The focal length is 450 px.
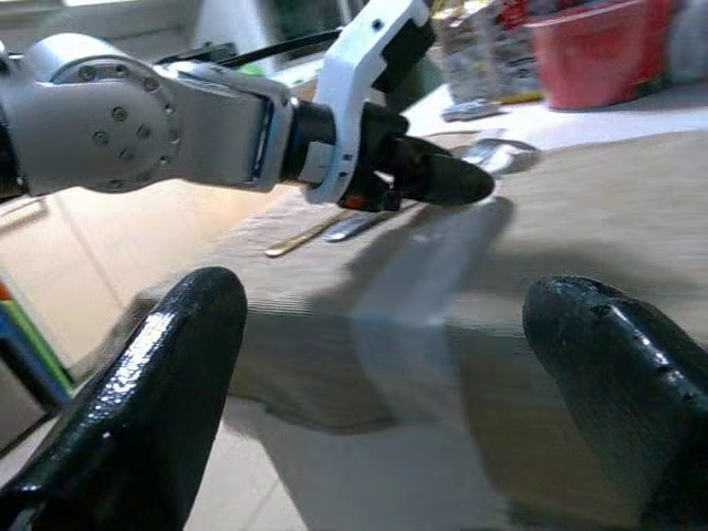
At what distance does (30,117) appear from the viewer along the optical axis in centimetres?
15.9

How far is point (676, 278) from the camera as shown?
6.44 inches

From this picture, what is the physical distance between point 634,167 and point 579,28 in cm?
17.3

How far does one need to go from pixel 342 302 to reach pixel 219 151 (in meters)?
0.093

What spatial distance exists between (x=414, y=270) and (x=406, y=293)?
2.1 cm

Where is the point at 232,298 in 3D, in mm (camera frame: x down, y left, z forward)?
(8, 25, 93)

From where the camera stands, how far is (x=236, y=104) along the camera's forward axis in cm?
20.3

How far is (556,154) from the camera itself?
313mm

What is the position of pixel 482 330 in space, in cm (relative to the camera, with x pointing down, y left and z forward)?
(2.7, -5.0, 17.3)

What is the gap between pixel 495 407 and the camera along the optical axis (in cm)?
18.8

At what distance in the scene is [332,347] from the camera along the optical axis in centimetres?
22.1

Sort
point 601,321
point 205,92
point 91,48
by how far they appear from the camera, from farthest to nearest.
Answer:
point 205,92 > point 91,48 > point 601,321

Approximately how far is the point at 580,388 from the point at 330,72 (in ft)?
0.660

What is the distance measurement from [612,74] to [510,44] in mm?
134

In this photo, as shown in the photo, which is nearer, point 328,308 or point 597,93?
point 328,308

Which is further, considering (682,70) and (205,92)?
(682,70)

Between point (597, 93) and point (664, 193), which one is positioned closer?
point (664, 193)

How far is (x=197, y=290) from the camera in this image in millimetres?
83

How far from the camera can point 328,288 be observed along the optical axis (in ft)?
0.772

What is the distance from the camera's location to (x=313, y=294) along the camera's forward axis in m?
0.233

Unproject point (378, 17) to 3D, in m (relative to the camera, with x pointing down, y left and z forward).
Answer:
(-0.120, -0.013, 0.218)

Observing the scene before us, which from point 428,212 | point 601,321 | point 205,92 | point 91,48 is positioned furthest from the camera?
point 428,212

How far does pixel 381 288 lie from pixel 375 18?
0.134 metres
